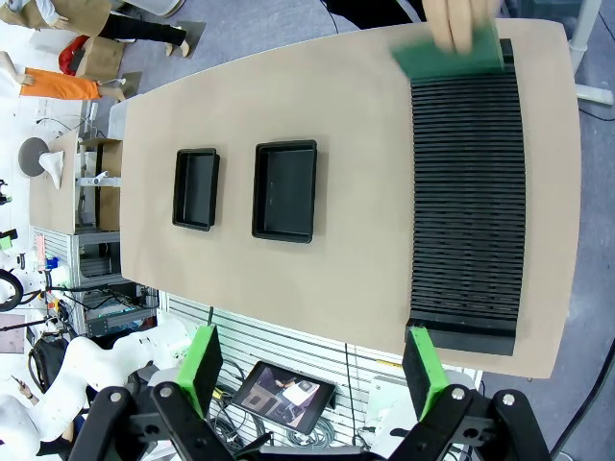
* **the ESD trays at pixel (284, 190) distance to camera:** 68.0 centimetres
